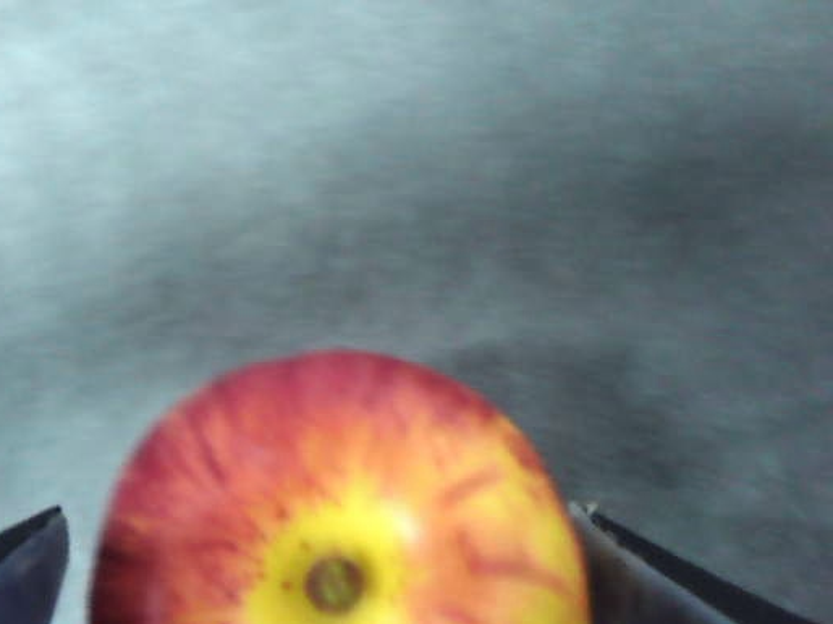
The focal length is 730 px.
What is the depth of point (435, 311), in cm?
15.2
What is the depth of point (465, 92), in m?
0.155
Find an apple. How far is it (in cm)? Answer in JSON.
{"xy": [338, 537], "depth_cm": 9.6}
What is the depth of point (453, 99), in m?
0.156
